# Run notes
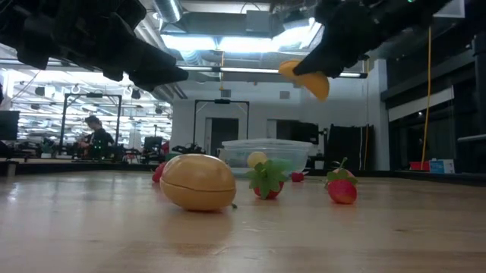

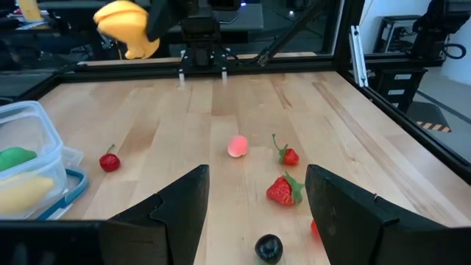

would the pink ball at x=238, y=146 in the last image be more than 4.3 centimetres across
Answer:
no
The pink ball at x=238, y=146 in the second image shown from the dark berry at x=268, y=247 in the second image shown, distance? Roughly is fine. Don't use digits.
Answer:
fifteen centimetres
